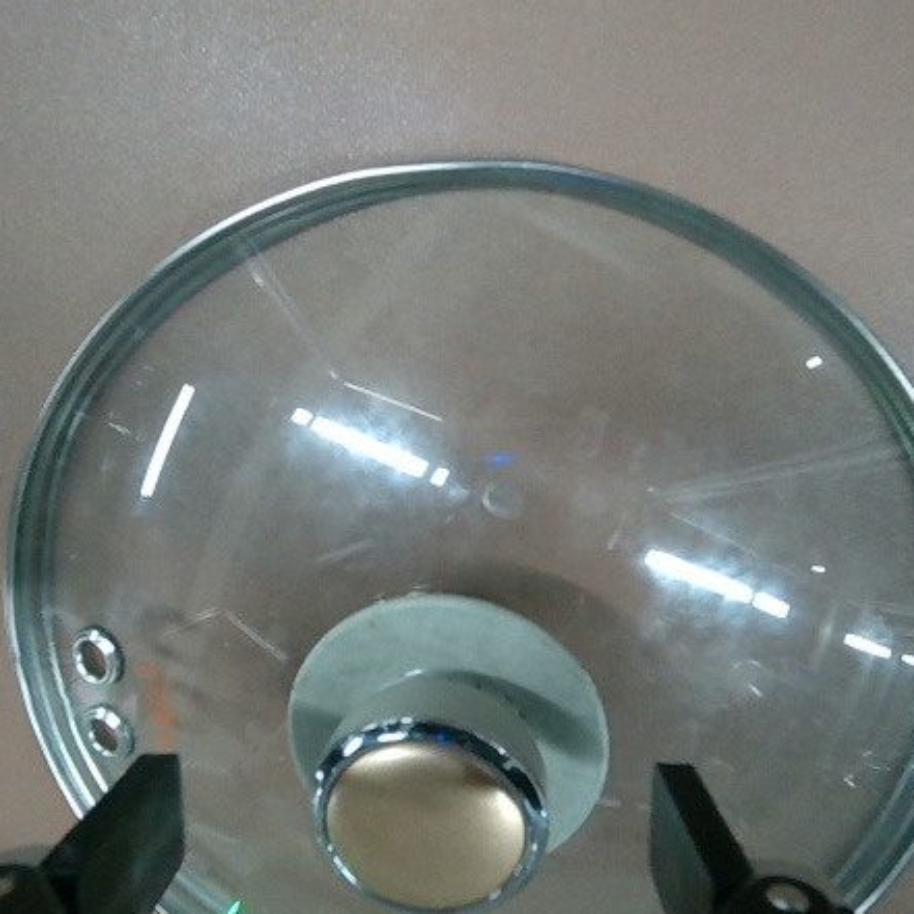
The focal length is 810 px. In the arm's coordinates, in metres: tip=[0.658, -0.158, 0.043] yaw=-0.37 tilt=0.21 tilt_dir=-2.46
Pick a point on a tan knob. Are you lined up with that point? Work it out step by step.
Tan knob: at (432, 815)
Going straight down, the gripper lands at: (418, 805)
Gap right in the image ≈ 0.005 m
Gap up in the image ≈ 0.008 m
Image right, in the arm's axes = (cos(yaw), sin(yaw)) = (cos(-0.37), sin(-0.37)) = (0.932, -0.362)
Image up, in the arm's axes = (-sin(yaw), cos(yaw)) = (0.362, 0.932)
Move = gap right × image right + gap up × image up = 0.005 × (0.932, -0.362) + 0.008 × (0.362, 0.932) = (0.008, 0.006) m
New position = tip + move = (0.658, -0.158) + (0.008, 0.006) = (0.666, -0.152) m
Distance to move = √(0.008² + 0.006²) = 0.010 m
Lined up (within 0.02 m)? 0.010 < 0.02, so yes
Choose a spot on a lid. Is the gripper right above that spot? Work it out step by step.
Lid: at (504, 454)
Going straight down, the gripper lands at: (418, 805)
Gap right in the image ≈ 0.015 m
Gap up in the image ≈ 0.064 m
Image right, in the arm's axes = (cos(yaw), sin(yaw)) = (cos(-0.37), sin(-0.37)) = (0.932, -0.362)
Image up, in the arm's axes = (-sin(yaw), cos(yaw)) = (0.362, 0.932)
Move = gap right × image right + gap up × image up = 0.015 × (0.932, -0.362) + 0.064 × (0.362, 0.932) = (0.037, 0.054) m
New position = tip + move = (0.658, -0.158) + (0.037, 0.054) = (0.695, -0.104) m
Distance to move = √(0.037² + 0.054²) = 0.065 m
Lined up (within 0.02 m)? 0.065 ≥ 0.02, so no
